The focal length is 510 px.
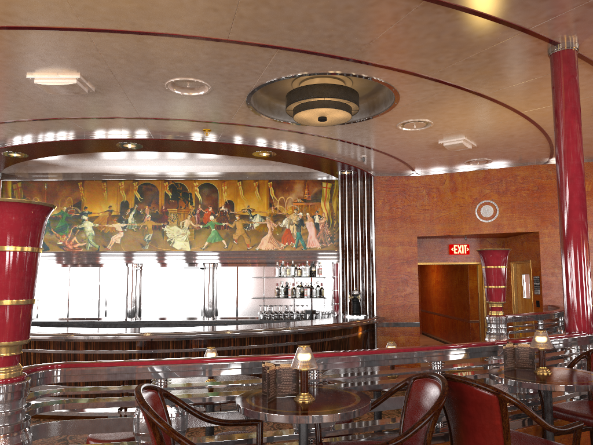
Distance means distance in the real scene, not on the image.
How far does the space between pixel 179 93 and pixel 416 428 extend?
420cm

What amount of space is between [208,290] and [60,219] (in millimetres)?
3041

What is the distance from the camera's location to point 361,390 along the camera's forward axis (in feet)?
9.53

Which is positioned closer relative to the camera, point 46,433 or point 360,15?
point 46,433

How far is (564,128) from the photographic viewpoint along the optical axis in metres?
4.16

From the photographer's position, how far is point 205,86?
5.20 metres

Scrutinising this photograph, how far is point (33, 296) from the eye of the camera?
7.51 feet

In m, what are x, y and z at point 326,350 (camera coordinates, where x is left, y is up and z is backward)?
(-0.45, -1.80, -7.63)

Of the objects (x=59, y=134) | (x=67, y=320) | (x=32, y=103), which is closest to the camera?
(x=32, y=103)

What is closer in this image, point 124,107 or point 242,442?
point 242,442

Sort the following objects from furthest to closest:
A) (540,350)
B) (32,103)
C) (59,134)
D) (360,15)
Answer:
(59,134) → (32,103) → (360,15) → (540,350)

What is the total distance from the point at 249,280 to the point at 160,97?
15.9ft

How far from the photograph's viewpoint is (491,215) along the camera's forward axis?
8.72 metres

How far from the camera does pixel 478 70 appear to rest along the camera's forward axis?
4773 millimetres

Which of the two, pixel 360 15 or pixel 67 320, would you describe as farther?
pixel 67 320

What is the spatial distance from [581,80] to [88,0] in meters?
4.47

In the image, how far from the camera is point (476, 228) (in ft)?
28.9

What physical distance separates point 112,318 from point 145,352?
347 centimetres

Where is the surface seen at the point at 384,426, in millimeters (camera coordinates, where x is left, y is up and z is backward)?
(-501, -1126, -2934)

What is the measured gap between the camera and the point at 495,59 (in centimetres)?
454

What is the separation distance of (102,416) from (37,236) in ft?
16.8

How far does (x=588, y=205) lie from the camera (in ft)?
27.1

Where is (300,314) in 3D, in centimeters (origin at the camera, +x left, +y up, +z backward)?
(-7, -154, -925)
